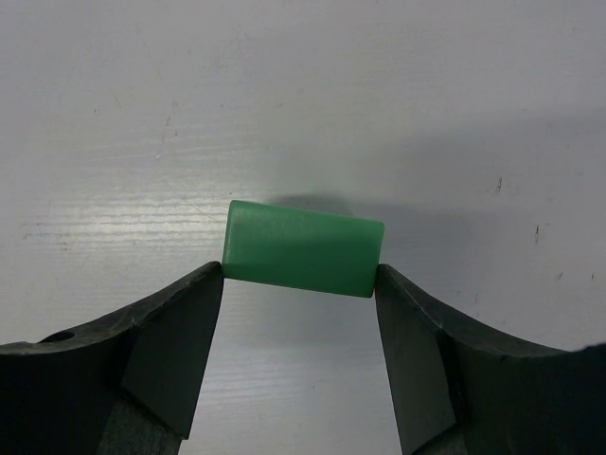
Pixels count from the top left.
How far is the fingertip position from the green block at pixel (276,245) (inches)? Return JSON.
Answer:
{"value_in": 0.6}
